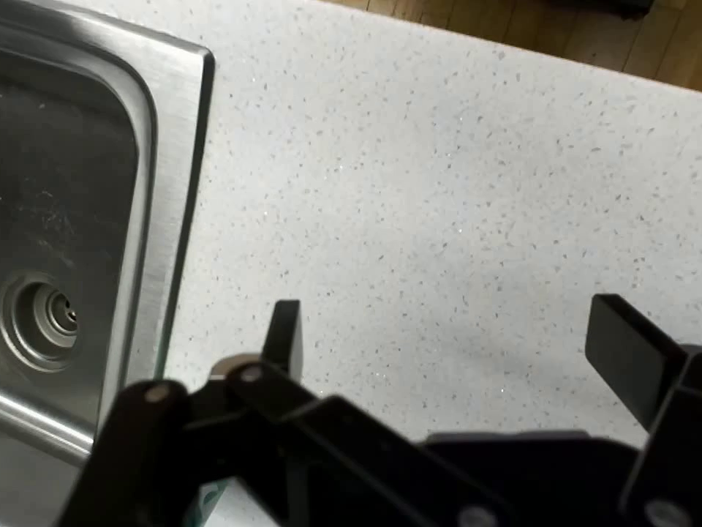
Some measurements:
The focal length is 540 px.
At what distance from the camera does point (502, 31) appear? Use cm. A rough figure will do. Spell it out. One hundred two centimetres
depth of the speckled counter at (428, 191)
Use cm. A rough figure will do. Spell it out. Thirty-three centimetres
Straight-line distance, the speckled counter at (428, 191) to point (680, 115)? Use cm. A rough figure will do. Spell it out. Fourteen centimetres
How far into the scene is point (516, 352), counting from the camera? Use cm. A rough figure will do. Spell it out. Thirty-three centimetres
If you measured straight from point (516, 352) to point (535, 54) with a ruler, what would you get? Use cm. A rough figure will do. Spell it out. Seventeen centimetres
